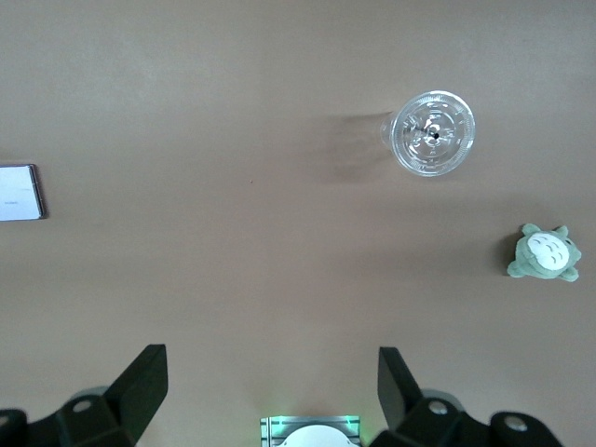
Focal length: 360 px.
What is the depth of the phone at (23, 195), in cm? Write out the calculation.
Actual span ≈ 8.8 cm
Edges: (23, 164), (23, 220)
Span in the image = 220 - 164 = 56 px
Distance = focal length * actual span / span in the image = 360 * 8.8 / 56 = 56.6 cm
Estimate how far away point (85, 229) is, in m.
0.590
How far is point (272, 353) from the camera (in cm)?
66.2
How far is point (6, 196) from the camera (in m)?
0.553
